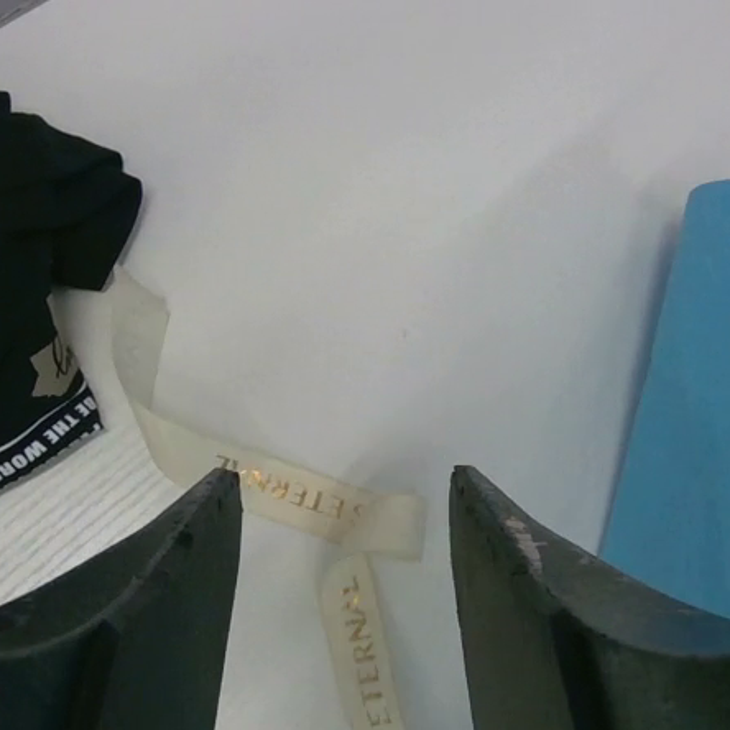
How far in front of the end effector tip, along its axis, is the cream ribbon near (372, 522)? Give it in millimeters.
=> Around 75 mm to go.
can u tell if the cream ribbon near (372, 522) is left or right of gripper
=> Pretty sure it's right.
